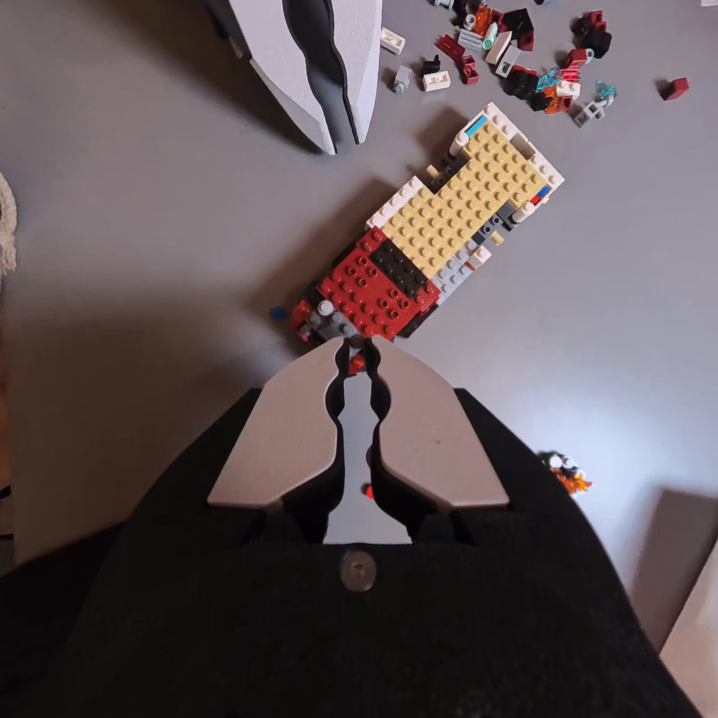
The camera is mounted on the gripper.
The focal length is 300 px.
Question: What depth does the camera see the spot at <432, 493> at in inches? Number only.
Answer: 2.6

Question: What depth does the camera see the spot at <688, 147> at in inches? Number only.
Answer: 8.2

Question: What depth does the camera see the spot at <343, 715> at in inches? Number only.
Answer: 1.4

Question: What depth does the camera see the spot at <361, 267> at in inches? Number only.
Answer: 6.4

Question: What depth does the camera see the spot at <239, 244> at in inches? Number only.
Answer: 7.2

